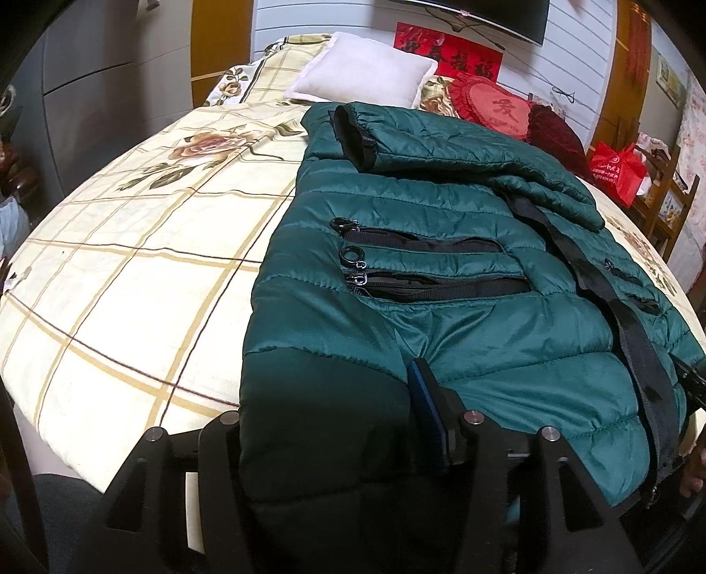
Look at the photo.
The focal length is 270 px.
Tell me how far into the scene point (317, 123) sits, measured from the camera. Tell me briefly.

Point (317, 123) has a depth from the camera of 11.2 inches.

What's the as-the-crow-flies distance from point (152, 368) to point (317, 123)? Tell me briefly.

The direct distance between point (152, 368) and point (317, 123) works out to 12.3 inches.

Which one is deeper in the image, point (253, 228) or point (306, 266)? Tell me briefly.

Of point (306, 266) and point (253, 228), the one farther from the camera is point (253, 228).

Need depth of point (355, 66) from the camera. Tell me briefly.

The z-distance from the camera to point (355, 66) is 26.2 inches.

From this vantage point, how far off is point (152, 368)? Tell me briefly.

The z-distance from the camera to point (152, 368) is 4.5 inches.

